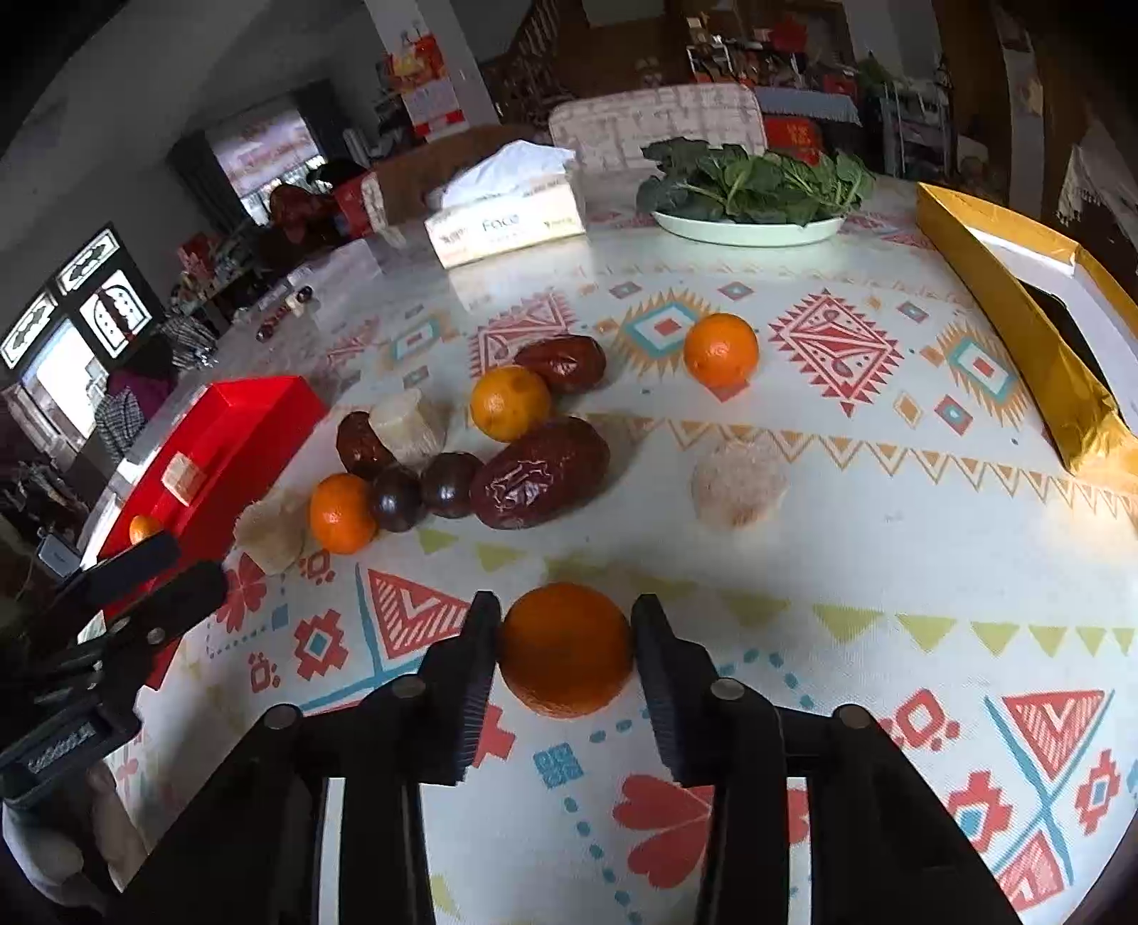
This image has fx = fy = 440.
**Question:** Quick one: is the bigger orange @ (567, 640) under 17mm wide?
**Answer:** no

